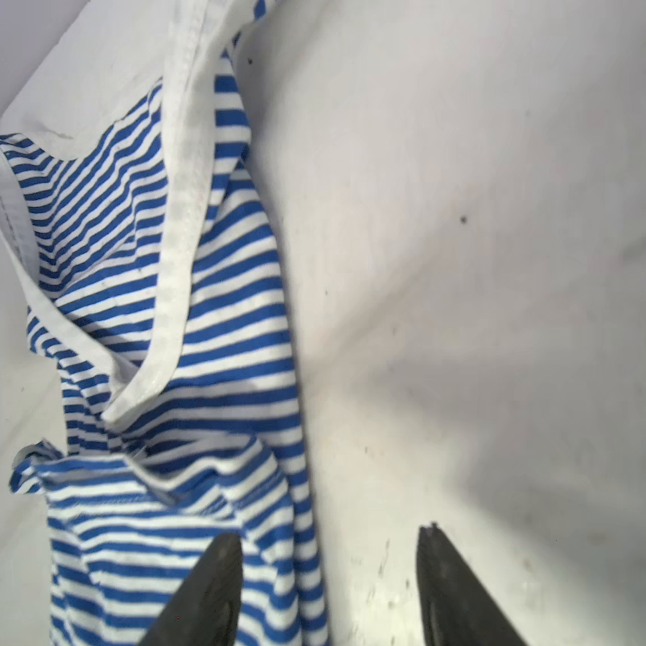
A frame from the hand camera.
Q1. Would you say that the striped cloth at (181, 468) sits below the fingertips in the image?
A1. no

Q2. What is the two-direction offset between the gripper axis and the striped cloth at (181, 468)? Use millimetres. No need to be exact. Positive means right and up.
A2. [-56, -21]

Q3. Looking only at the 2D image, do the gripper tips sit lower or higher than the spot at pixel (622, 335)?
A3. lower

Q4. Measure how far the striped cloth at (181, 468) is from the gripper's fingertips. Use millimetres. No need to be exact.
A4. 77

